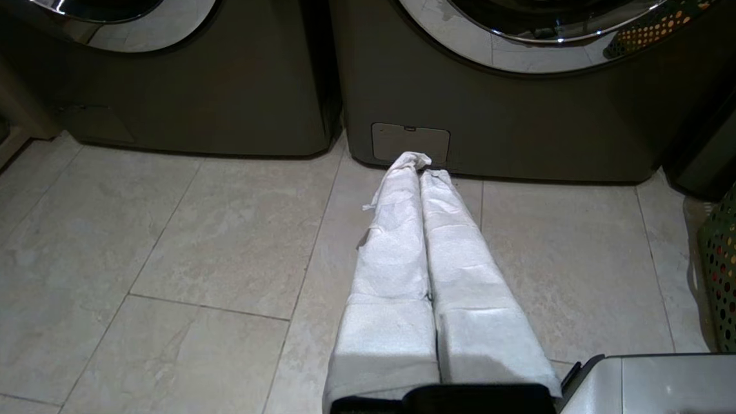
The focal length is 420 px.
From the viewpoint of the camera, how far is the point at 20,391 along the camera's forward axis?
2.385 ft

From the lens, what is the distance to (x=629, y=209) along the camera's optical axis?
87.6 cm

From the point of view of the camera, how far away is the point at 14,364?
0.755 meters

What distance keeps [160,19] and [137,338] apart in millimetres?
567

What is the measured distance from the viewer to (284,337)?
75.8cm

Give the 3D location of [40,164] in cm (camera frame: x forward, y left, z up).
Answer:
(103.1, 79.5, 10.5)

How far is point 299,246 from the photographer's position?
34.28 inches

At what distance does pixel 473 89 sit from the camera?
0.747m

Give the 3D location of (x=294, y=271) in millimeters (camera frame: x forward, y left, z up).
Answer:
(836, 145, -126)

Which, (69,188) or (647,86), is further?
(69,188)

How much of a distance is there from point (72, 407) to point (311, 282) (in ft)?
1.440

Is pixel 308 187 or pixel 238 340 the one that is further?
pixel 308 187

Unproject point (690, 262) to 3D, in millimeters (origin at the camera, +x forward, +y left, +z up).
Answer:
(793, -629, -109)

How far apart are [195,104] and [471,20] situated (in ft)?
1.900

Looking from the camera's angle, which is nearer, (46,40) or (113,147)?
(46,40)

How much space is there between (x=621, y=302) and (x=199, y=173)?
0.934 metres

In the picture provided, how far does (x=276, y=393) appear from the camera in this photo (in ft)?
2.304

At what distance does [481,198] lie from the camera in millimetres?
917

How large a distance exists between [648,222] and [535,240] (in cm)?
24.9

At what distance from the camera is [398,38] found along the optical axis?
69.7 centimetres

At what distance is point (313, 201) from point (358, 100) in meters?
0.248
